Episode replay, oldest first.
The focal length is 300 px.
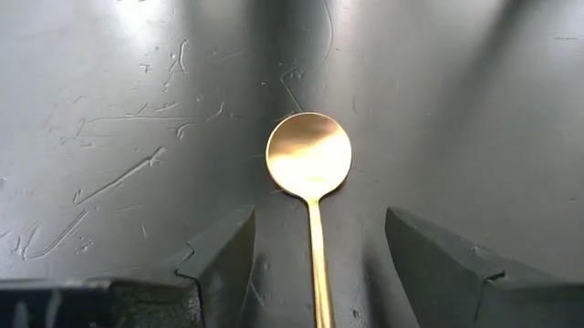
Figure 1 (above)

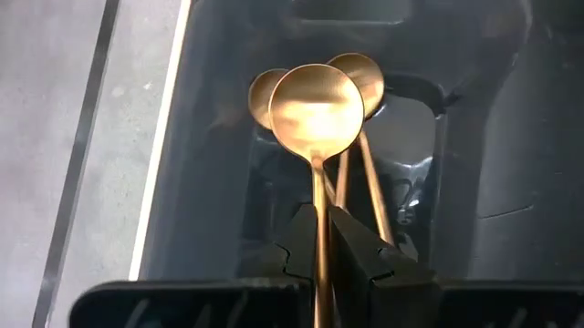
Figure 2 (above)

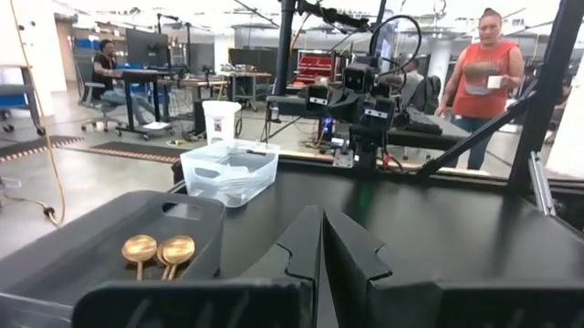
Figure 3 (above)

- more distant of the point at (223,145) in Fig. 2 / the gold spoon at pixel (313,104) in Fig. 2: The point at (223,145) in Fig. 2
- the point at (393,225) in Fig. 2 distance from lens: 17 centimeters
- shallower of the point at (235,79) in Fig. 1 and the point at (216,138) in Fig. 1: The point at (216,138) in Fig. 1
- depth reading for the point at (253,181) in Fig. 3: 54 centimeters
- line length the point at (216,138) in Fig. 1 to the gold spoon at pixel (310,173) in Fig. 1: 5 centimeters
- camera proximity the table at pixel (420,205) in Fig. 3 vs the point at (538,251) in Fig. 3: The point at (538,251) in Fig. 3
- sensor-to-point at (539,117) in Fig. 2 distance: 17 centimeters
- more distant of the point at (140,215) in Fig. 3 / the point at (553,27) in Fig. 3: The point at (553,27) in Fig. 3
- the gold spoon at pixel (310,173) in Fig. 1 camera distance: 14 centimeters
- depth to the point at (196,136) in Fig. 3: 432 centimeters
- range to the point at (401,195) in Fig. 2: 18 centimeters
